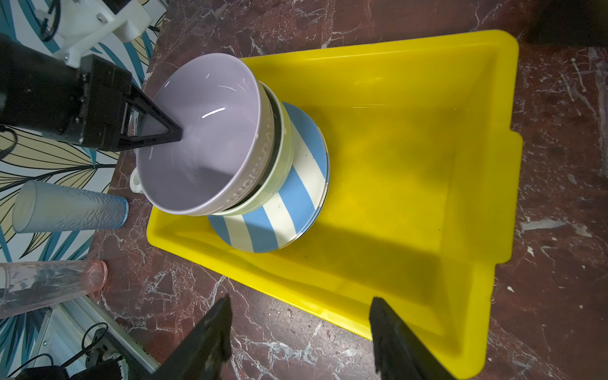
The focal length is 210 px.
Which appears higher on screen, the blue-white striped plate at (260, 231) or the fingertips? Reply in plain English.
The blue-white striped plate at (260, 231) is higher in the photo.
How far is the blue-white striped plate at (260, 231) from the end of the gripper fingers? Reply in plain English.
Straight-line range from the fingertips to the blue-white striped plate at (260, 231): 0.198 m.
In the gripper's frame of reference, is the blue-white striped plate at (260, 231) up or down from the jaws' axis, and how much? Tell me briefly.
You'd move 0.092 m down.
